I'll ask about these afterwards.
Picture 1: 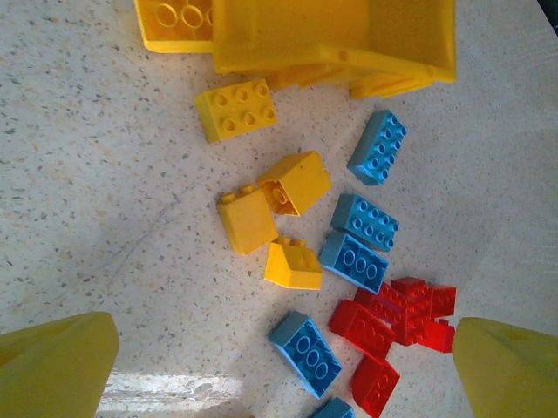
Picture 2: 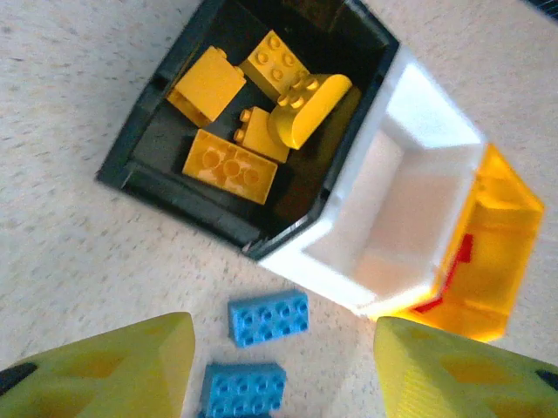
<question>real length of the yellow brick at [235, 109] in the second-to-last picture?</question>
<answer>52mm</answer>
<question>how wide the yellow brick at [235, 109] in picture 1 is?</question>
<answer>31mm</answer>
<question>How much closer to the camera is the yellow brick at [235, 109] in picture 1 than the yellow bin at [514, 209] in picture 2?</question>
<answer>130mm</answer>
